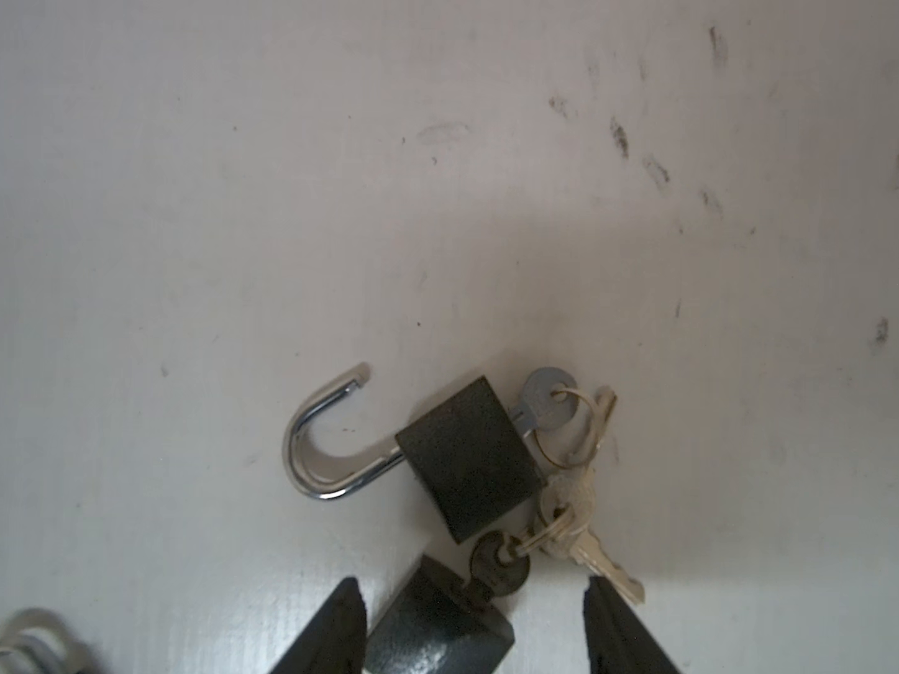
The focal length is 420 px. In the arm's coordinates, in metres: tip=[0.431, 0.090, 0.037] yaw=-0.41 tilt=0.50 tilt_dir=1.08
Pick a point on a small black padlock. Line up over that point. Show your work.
Small black padlock: pixel (436, 651)
Where the gripper would land: (468, 563)
Gap right in the picture ≈ -0.009 m
Gap up in the picture ≈ -0.019 m
Picture right, in the arm's axes = (cos(yaw), sin(yaw)) = (cos(-0.41), sin(-0.41)) = (0.917, -0.399)
Picture up, in the arm's axes = (-sin(yaw), cos(yaw)) = (0.399, 0.917)
Move = gap right × picture right + gap up × picture up = -0.009 × (0.917, -0.399) + (-0.019) × (0.399, 0.917) = (-0.016, -0.014) m
Target = tip + move = (0.431, 0.090) + (-0.016, -0.014) = (0.415, 0.076) m
Length of the move = √((-0.016)² + (-0.014)²) = 0.021 m
Lined up to begin with (within 0.02 m)? 0.021 ≥ 0.02, so no
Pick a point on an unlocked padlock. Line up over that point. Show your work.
Unlocked padlock: pixel (465, 454)
Where the gripper would land: (468, 563)
Gap right in the picture ≈ -0.002 m
Gap up in the picture ≈ 0.029 m
Picture right, in the arm's axes = (cos(yaw), sin(yaw)) = (cos(-0.41), sin(-0.41)) = (0.917, -0.399)
Picture up, in the arm's axes = (-sin(yaw), cos(yaw)) = (0.399, 0.917)
Move = gap right × picture right + gap up × picture up = -0.002 × (0.917, -0.399) + 0.029 × (0.399, 0.917) = (0.010, 0.027) m
Target = tip + move = (0.431, 0.090) + (0.010, 0.027) = (0.441, 0.117) m
Length of the move = √(0.010² + 0.027²) = 0.029 m
Lined up to begin with (within 0.02 m)? 0.029 ≥ 0.02, so no
